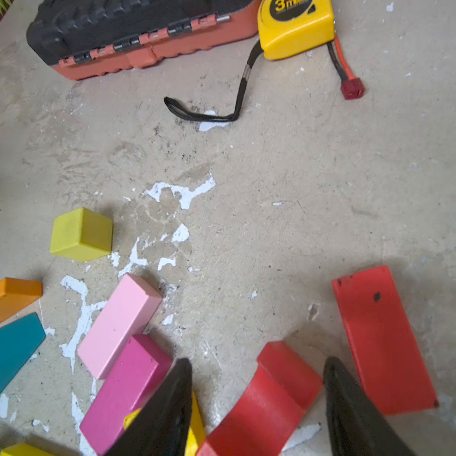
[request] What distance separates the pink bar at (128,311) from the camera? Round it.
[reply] around 17 centimeters
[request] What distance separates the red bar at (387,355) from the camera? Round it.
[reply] around 12 centimeters
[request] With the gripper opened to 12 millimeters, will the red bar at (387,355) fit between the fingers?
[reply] no
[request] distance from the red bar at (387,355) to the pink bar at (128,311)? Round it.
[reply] around 16 centimeters
